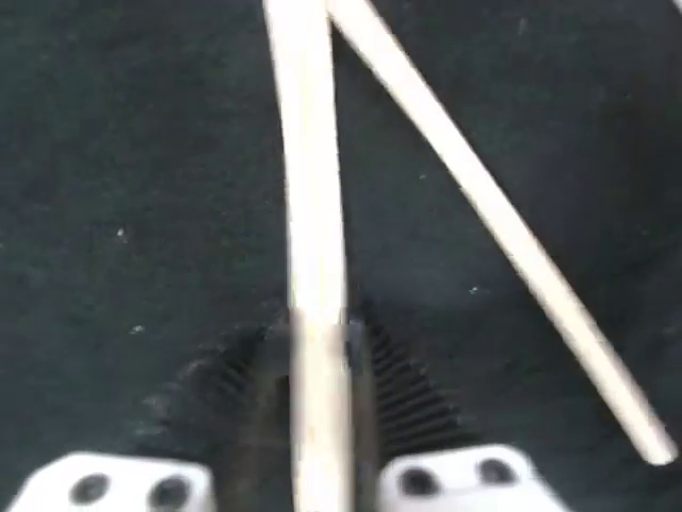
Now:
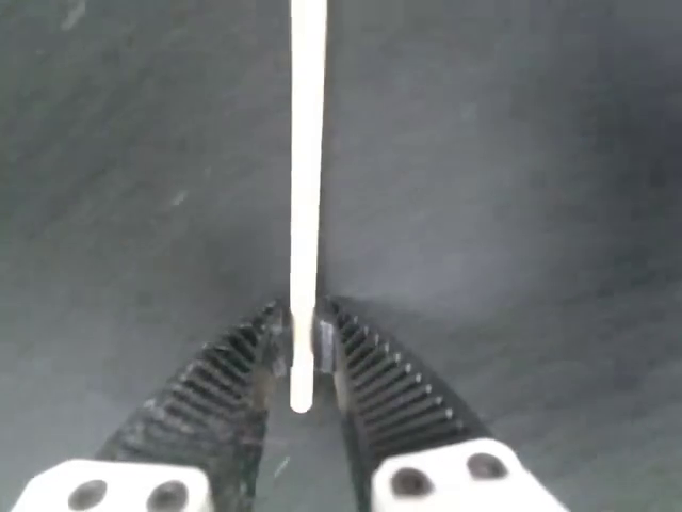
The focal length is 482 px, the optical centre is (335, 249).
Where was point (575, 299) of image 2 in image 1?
[588, 452]
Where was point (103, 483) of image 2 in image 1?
on the gripper
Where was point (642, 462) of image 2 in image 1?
out of view
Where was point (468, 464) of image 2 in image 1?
on the gripper
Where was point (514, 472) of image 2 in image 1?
on the gripper
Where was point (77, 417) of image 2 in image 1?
out of view
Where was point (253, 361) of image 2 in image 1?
on the gripper
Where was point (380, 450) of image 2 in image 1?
on the gripper
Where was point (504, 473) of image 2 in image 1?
on the gripper
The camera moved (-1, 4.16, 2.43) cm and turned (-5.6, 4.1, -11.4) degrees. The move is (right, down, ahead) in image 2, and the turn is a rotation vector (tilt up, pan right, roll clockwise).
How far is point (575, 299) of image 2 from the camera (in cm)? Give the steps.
Same point in image 1: (588, 452)
Lens distortion: small
Corrected for the turn = (588, 452) rotated by (5.6, -4.1, 11.4) degrees = (500, 433)
Shift in y = 433 - 299 = 134 px
Pixels from centre = 433 - 249 = 184 px
Depth = (focal length * move down - pixels from centre * move ahead) / shift = (482 * 4.16 - 184 * 2.43) / 134 = (2005.12 - 447.12) / 134 = 1558 / 134 = 11.6 cm
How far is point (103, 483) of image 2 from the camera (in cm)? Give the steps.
Same point in image 1: it moves with the camera, so can't triangulate
Depth by eye ≈ 7.3 cm
